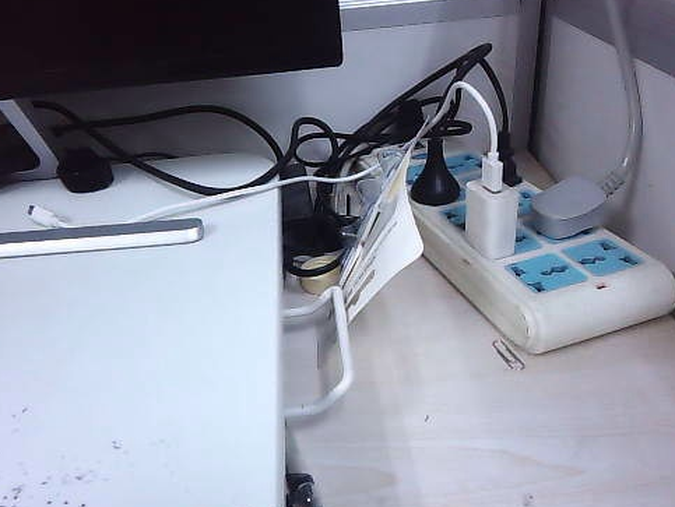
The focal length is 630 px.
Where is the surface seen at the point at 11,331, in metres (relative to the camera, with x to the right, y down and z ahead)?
(-0.166, 0.040, 0.320)

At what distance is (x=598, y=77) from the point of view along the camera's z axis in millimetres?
472

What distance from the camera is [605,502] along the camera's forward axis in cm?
27.8

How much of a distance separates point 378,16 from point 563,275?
0.952 ft

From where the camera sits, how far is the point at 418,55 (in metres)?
0.569

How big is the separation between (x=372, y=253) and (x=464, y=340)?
3.42 inches

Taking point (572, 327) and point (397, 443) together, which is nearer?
point (397, 443)

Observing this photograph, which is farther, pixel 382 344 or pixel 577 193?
pixel 577 193

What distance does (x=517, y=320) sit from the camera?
1.191 ft

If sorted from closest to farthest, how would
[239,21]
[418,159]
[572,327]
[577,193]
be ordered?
[572,327], [239,21], [577,193], [418,159]

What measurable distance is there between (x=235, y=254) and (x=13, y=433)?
157mm

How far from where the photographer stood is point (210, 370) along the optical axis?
0.919ft

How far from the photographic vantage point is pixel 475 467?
0.300m

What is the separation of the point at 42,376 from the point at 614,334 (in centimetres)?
31.2

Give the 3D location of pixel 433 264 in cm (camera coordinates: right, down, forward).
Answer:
(7.0, 0.8, 46.5)

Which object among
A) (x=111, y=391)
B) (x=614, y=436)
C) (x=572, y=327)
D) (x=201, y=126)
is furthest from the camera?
(x=201, y=126)

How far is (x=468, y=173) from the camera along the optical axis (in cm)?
49.7

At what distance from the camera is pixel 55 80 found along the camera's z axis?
15.63 inches

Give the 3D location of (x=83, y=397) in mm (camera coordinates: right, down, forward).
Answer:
(-110, 62, 271)

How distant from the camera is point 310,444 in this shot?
1.043 ft

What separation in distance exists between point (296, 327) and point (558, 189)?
20.1cm

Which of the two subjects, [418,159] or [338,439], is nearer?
[338,439]
